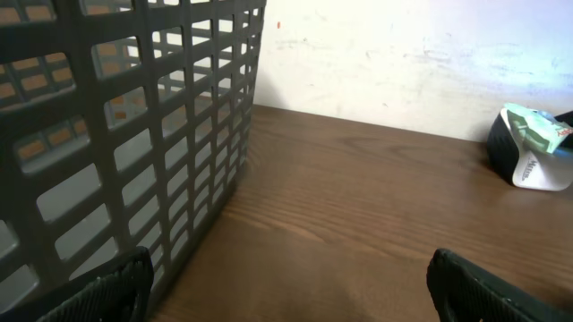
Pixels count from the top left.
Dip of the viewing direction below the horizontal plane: 33°
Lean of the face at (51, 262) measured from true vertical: 4°
